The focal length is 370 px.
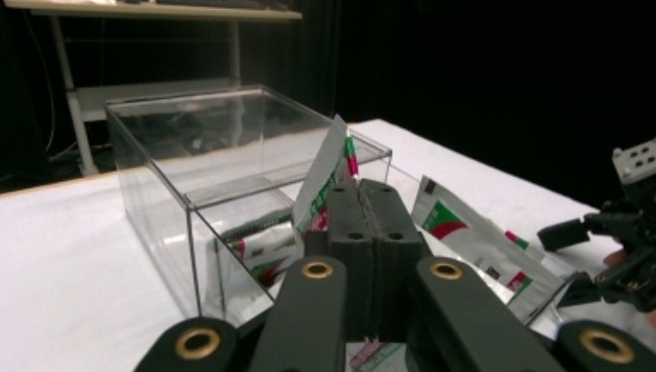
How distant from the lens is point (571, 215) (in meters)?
0.452

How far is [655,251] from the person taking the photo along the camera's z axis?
275 millimetres

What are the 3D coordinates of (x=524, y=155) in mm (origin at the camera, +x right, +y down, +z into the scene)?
(587, -92, 1114)

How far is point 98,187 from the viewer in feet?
1.291

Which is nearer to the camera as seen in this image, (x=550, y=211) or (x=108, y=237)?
(x=108, y=237)

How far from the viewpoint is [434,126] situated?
1.369 m

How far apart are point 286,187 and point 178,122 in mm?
167

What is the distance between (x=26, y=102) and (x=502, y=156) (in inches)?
60.87

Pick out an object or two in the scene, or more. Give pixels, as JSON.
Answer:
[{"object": "sachet", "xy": [331, 167]}]

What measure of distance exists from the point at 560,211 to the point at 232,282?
1.410ft

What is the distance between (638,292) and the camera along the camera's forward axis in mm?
261

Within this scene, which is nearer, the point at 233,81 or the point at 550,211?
the point at 550,211

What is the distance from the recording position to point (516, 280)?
19.1cm

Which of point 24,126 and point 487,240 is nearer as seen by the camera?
point 487,240

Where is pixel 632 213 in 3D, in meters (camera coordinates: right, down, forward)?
(0.271, 0.024, 0.332)

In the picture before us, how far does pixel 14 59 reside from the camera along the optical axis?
3.703ft

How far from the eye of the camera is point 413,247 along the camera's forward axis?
3.14 inches

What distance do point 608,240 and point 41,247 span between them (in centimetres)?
55.6
